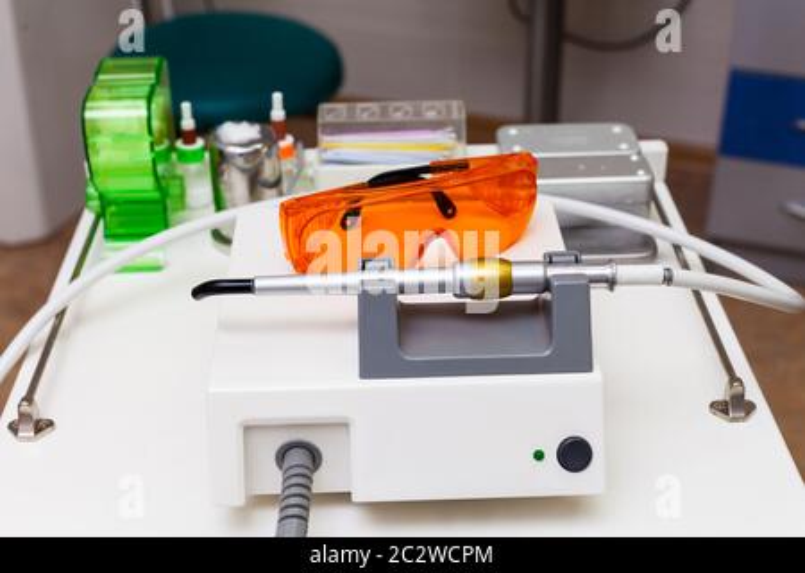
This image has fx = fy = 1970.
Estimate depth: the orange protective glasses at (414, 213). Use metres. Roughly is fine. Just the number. 1.16
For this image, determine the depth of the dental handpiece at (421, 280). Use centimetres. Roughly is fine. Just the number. 105
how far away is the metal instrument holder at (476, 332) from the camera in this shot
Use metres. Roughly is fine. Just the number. 1.06
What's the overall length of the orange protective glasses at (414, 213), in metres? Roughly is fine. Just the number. 0.15
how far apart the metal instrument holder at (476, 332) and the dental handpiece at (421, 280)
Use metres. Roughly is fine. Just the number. 0.04
